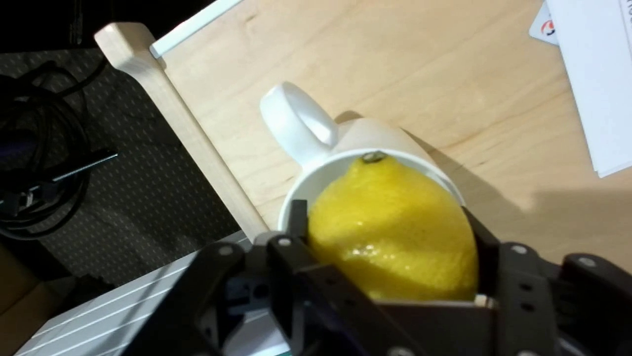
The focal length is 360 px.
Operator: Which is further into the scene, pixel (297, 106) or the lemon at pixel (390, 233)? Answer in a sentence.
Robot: Pixel (297, 106), it's more distant.
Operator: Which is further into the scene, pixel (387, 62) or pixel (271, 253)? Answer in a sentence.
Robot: Pixel (387, 62), it's more distant.
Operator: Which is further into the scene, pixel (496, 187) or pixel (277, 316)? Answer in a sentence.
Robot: Pixel (496, 187), it's more distant.
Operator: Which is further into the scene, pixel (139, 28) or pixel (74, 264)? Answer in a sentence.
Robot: Pixel (74, 264), it's more distant.
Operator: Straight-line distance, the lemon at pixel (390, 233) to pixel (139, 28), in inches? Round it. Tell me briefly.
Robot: Close to 9 in.
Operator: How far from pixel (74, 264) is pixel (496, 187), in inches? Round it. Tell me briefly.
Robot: Around 56 in.
